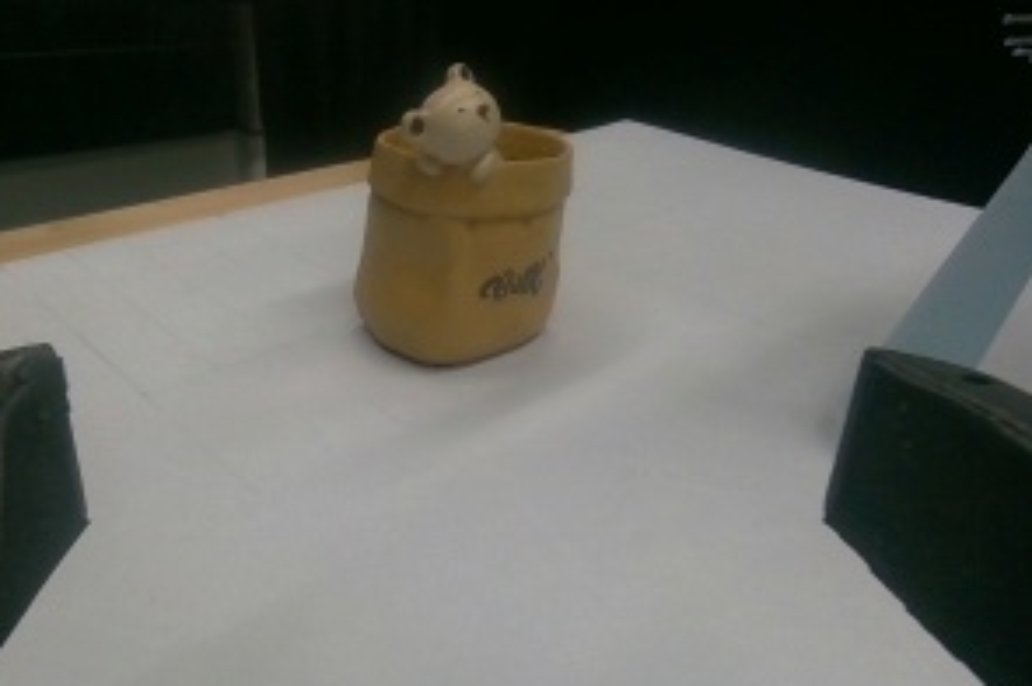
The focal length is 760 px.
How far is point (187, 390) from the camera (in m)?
0.277
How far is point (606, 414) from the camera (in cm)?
27.6
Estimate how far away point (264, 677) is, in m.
0.176
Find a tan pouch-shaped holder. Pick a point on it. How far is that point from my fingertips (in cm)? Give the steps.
Where the fingertips would meet: at (451, 388), depth ≈ 10.8 cm
Tan pouch-shaped holder: at (460, 257), depth ≈ 27.3 cm
Forward = object depth - fingertip depth = 27.3 - 10.8 = 16.5 cm
Right of the fingertips ≈ 1.0 cm
Down from the fingertips ≈ -5.4 cm
Straight-line distance = √(forward² + right² + down²) = √(16.5² + 1.0² + (-5.4)²) = 17.4 cm
